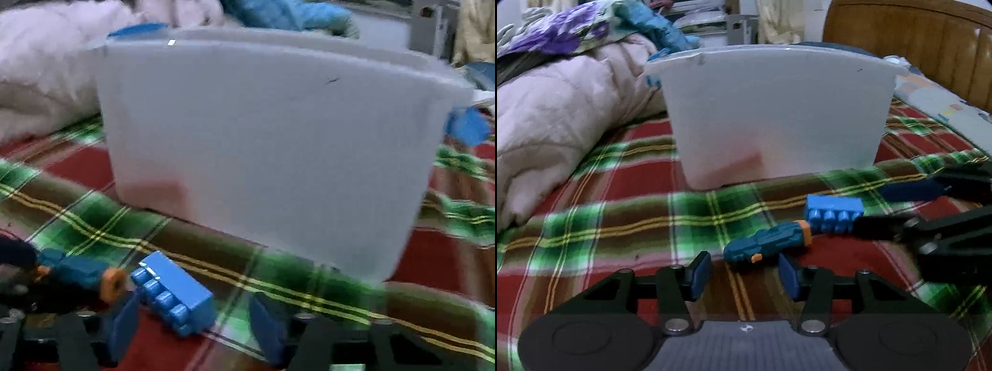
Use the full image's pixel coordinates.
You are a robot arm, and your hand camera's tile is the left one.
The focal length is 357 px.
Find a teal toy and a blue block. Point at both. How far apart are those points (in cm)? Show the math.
Teal toy: pixel (81, 275), depth: about 19.5 cm
Blue block: pixel (176, 294), depth: about 17.8 cm
Gap in the image plane: about 5.6 cm
Depth gap = 19.5 - 17.8 = 1.7 cm
Straight-line distance = sqrt(gap in the image plane^2 + depth gap^2) = sqrt(5.6^2 + 1.7^2) = 5.9 cm
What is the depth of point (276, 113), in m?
0.186
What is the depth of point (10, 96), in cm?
39.9
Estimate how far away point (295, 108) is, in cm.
17.9
